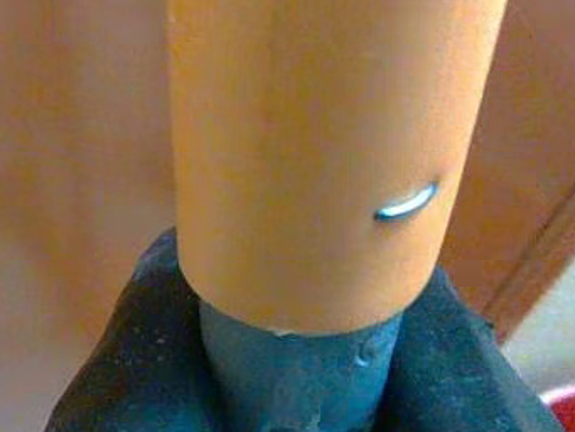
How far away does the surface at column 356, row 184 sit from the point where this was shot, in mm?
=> ~57mm
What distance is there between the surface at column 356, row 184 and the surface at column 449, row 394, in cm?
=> ~2.2cm
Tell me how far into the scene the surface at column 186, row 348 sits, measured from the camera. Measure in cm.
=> ~6.7cm
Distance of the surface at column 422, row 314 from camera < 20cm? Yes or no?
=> yes
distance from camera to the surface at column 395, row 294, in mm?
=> ~63mm
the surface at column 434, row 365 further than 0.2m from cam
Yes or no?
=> no
